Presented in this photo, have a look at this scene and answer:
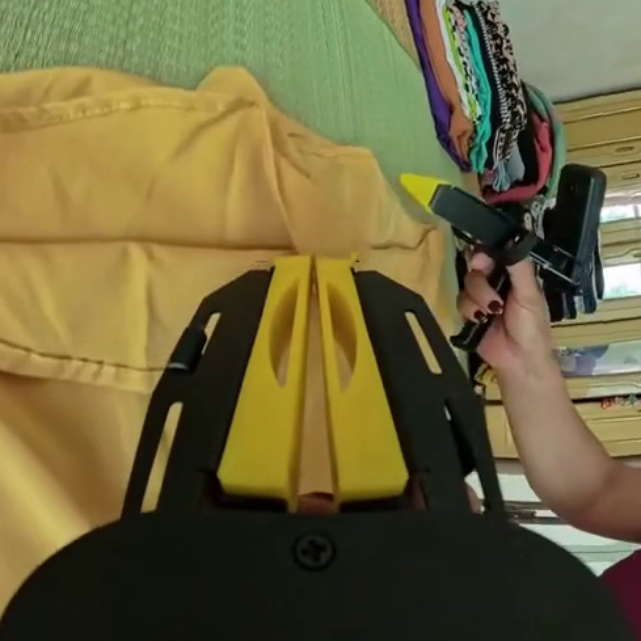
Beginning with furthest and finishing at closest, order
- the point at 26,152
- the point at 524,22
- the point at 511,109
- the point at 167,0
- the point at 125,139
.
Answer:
the point at 524,22, the point at 511,109, the point at 167,0, the point at 125,139, the point at 26,152

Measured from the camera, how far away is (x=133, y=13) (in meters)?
0.180

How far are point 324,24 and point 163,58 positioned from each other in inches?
12.63

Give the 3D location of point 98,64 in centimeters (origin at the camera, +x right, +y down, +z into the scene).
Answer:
(-13.9, -15.4, 16.8)

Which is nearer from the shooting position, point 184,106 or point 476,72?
point 184,106

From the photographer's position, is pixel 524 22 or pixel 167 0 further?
pixel 524 22

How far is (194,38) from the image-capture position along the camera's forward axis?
0.755 feet

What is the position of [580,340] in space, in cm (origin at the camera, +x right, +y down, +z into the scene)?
(149.3, 15.4, 183.9)

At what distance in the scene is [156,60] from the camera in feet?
0.670

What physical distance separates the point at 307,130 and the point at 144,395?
30.6 centimetres

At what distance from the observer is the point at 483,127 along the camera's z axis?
2.727 feet

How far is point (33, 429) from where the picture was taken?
5.05 inches

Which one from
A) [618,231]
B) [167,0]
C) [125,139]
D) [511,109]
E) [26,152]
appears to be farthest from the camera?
[618,231]

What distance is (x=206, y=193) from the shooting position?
205 mm

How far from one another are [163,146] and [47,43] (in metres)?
0.101

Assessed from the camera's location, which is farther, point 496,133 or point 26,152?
point 496,133

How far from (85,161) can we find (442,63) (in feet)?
3.281

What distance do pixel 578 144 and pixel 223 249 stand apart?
221.9cm

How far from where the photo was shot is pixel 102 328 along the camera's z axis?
0.160 m

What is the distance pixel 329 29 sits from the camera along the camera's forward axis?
1.374 feet

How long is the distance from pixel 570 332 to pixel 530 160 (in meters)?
1.057

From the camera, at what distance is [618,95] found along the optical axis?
1.403m

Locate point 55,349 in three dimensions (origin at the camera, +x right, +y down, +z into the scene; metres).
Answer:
(-0.118, 0.016, 0.141)
